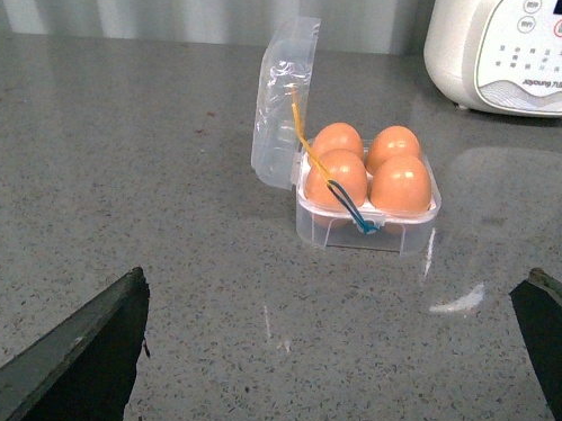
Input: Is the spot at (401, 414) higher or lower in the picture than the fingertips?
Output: Lower.
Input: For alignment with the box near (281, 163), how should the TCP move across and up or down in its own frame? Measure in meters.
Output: Left: 0.015 meters, down: 0.063 meters.
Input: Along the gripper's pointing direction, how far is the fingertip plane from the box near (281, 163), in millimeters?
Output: Approximately 187 millimeters.
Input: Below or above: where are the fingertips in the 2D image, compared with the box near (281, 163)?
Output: Below.
